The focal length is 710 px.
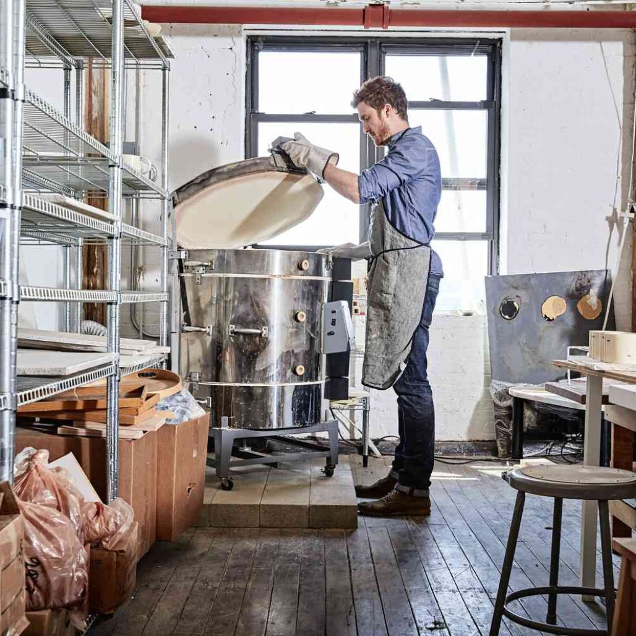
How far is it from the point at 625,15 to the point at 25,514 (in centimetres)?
388

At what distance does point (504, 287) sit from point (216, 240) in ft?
5.31

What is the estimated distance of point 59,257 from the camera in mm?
3760

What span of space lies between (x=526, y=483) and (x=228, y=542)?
1.33 metres

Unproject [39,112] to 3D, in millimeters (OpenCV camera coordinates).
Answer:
(-722, -533, 1854)

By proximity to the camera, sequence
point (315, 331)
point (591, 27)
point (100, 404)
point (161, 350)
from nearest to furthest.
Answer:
point (100, 404) < point (161, 350) < point (315, 331) < point (591, 27)

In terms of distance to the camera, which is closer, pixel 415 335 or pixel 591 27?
pixel 415 335

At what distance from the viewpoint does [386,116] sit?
298 centimetres

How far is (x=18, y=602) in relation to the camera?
1288mm

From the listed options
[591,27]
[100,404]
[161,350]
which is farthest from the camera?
[591,27]

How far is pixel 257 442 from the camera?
366cm

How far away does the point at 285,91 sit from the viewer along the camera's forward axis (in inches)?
167

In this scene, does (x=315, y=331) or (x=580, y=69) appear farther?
(x=580, y=69)

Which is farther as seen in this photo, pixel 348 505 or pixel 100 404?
pixel 348 505

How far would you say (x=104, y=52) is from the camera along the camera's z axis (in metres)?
2.69

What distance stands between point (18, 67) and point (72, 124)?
0.37 meters

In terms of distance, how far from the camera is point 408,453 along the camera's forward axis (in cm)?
287

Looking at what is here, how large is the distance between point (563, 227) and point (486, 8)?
4.30 ft

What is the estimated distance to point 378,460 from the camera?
387 centimetres

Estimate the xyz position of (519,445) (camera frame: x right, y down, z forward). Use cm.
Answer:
(109, 69, 385)

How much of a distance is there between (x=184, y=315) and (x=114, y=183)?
106 centimetres

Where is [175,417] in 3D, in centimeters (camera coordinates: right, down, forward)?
(-49, 34, 244)

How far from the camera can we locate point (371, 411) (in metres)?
4.10
